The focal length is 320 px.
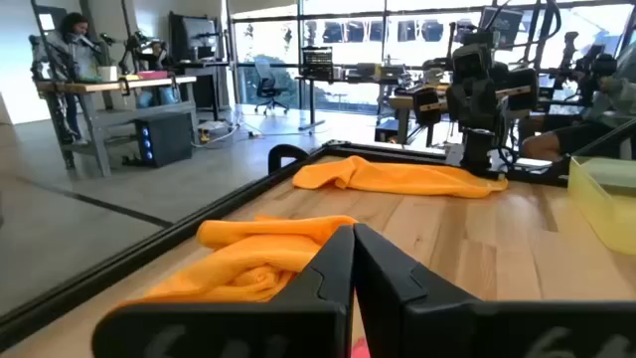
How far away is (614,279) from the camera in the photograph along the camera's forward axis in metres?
0.373

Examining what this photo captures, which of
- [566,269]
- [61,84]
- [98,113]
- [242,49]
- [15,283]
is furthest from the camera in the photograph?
[242,49]

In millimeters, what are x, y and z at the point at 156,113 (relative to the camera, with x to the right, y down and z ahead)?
(-1648, -687, 3206)

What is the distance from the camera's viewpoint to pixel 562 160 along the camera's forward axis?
63.4 cm

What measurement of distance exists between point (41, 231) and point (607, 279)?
2828 millimetres

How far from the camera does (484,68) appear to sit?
52.9cm

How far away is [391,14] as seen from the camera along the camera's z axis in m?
3.983

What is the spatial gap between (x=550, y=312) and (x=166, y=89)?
12.642ft

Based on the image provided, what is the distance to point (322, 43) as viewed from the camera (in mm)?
4420

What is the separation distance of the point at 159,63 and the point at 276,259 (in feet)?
12.053

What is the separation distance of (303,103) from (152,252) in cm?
465.8

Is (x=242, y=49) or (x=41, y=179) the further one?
(x=242, y=49)

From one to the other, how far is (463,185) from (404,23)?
156.06 inches

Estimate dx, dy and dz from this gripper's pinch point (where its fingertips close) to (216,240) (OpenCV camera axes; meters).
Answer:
(-0.135, 0.049, 0.272)

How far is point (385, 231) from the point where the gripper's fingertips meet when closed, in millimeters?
389

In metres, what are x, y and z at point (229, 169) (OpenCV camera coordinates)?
(-0.937, -0.132, 3.283)

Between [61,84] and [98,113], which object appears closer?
[61,84]

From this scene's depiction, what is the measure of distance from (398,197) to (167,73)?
10.911ft

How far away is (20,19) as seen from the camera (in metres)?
4.073

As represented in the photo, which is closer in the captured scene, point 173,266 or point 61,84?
point 173,266

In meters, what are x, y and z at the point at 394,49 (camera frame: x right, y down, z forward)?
(0.939, -1.710, 4.118)

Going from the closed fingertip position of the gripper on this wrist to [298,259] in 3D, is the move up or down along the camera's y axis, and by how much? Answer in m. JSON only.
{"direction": "down", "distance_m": 0.063}

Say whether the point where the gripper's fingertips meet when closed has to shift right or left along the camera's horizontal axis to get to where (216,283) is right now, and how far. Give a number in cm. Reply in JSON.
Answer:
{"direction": "left", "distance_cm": 11.7}

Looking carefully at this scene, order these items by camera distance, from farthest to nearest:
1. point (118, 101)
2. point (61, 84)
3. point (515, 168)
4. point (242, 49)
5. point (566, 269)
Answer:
point (242, 49) > point (118, 101) > point (61, 84) > point (515, 168) > point (566, 269)

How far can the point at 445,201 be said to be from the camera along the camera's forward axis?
1.906 feet

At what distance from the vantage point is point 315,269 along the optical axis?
0.072 metres

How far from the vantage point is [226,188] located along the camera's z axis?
2.817m
